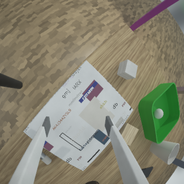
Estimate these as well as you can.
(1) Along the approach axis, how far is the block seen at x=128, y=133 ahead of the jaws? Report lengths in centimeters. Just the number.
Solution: 6.6
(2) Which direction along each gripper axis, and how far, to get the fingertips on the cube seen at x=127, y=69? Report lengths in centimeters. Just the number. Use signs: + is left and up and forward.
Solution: (-13.9, 6.5, 14.0)
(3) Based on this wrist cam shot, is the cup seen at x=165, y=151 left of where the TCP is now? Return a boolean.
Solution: False
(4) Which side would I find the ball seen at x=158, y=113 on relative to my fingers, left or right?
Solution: right
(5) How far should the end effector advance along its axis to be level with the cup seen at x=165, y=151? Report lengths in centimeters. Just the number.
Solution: 3.6
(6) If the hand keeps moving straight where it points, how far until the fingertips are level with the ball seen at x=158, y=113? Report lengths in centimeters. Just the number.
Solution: 13.0
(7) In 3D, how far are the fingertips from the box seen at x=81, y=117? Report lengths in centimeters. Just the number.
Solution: 2.6
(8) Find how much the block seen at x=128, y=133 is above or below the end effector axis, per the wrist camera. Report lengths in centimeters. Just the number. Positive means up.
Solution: -9.3
